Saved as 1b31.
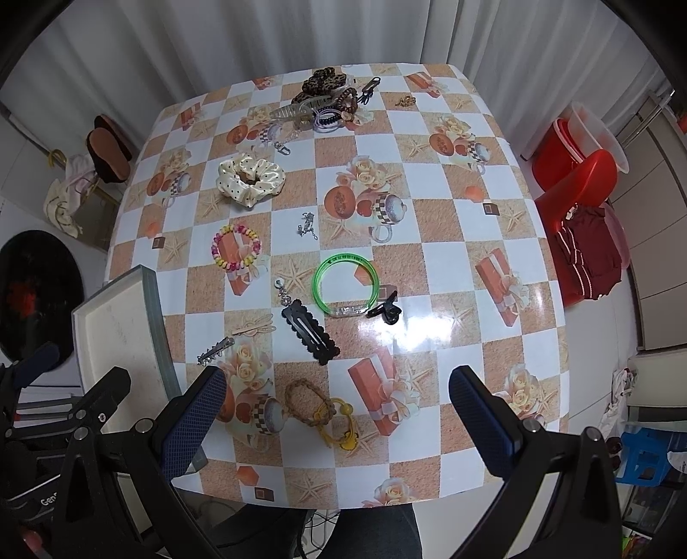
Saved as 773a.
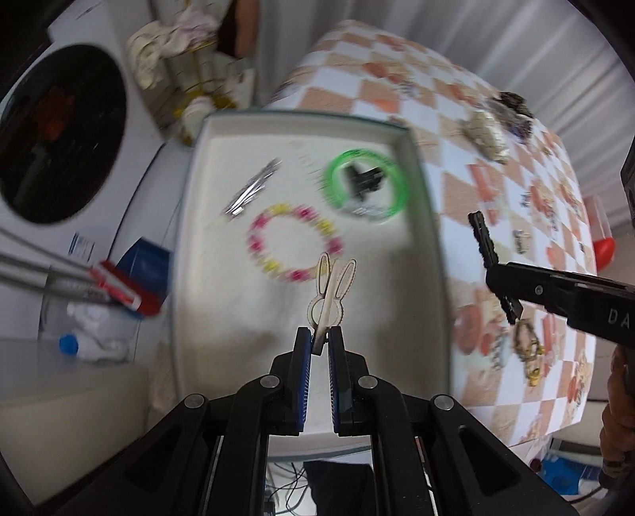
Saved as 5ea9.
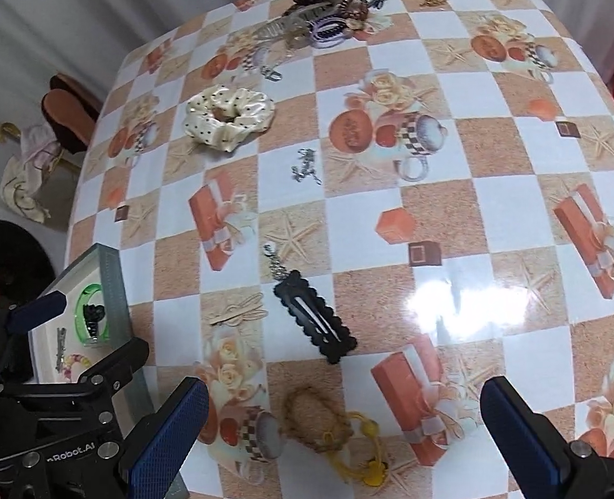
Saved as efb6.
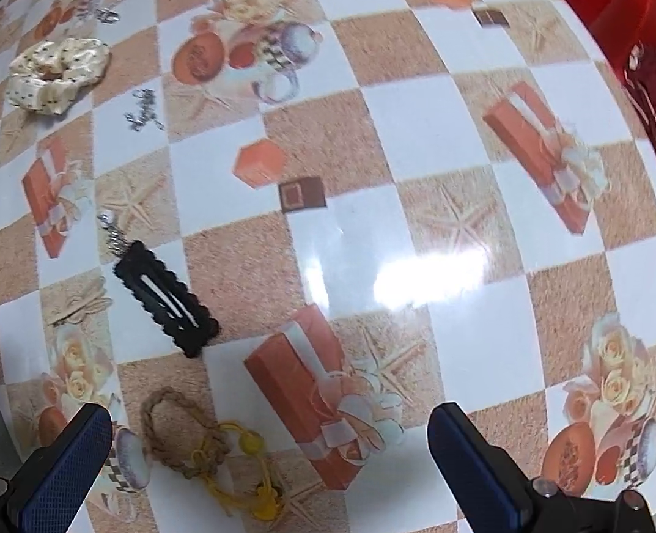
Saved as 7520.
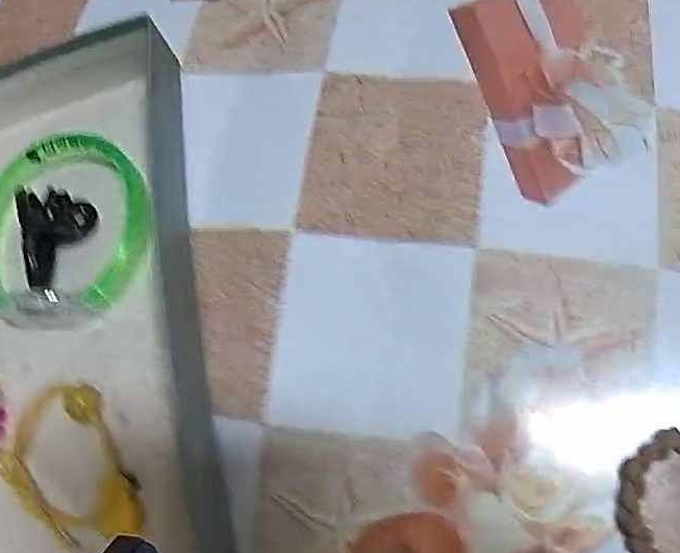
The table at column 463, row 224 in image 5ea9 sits 24.0 centimetres from the camera.
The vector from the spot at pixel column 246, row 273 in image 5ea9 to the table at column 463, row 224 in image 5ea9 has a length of 19.0 centimetres.
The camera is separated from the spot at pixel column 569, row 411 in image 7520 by 19.5 centimetres.
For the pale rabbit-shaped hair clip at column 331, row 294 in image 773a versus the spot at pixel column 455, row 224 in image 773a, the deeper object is the spot at pixel column 455, row 224 in image 773a.
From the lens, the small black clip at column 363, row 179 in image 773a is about 21.3 centimetres away.
